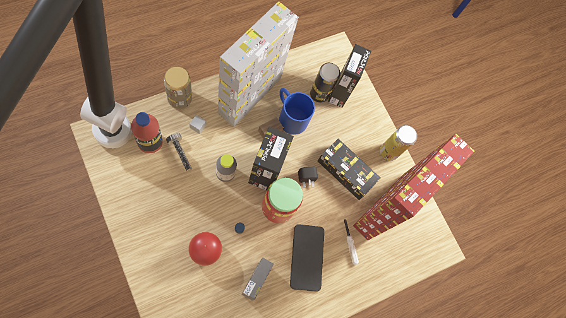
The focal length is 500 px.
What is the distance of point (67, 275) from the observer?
173.6 cm

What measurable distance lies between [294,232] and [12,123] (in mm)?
1256

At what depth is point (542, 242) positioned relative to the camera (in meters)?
2.017

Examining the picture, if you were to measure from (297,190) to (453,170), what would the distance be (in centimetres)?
33.8

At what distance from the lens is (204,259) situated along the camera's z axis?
1.133 m

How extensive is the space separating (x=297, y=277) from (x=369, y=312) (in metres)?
0.748

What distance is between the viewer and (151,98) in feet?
4.270

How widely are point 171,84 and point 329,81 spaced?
1.253 feet

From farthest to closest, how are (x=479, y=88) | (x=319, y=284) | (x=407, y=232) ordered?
(x=479, y=88), (x=407, y=232), (x=319, y=284)

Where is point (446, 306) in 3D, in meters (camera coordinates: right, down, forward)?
(0.615, 0.553, 1.885)

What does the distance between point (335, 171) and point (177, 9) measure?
1219 mm

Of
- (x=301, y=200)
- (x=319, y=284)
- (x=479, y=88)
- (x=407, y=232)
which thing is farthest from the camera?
(x=479, y=88)

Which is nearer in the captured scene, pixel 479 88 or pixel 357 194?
pixel 357 194

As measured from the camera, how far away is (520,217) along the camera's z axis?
6.684ft

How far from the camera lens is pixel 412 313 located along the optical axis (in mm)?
1858

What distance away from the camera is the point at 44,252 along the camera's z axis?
5.737 ft

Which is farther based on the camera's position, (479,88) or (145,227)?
(479,88)

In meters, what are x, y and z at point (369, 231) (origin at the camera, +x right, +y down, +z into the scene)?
(0.208, 0.174, 1.207)

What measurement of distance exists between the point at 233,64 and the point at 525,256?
5.058ft

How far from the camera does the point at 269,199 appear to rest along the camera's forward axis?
3.697 feet

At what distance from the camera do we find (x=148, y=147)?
3.975 ft

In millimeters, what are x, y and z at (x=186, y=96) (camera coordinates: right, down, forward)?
(-239, -156, 1245)
